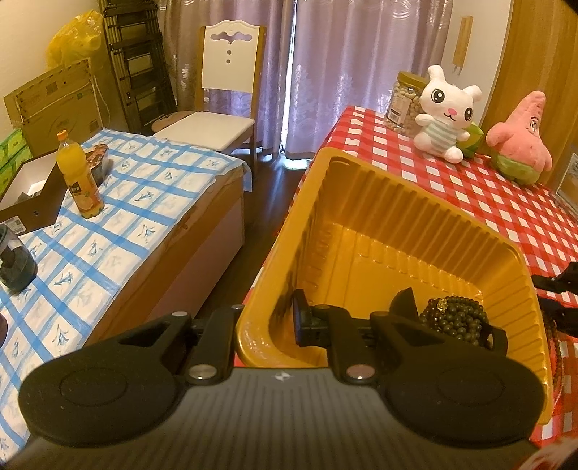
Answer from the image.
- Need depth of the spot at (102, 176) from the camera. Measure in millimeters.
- The spot at (102, 176) sits about 766 millimeters away.
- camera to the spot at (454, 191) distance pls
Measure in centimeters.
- The spot at (454, 191) sits about 40.1 centimeters away.
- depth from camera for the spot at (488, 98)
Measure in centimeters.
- Depth: 47.5 centimeters.
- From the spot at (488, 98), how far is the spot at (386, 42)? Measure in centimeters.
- They're about 89.4 centimeters apart.
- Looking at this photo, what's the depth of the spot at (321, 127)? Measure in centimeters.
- 153.4 centimeters.
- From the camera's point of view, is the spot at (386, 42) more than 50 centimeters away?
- yes
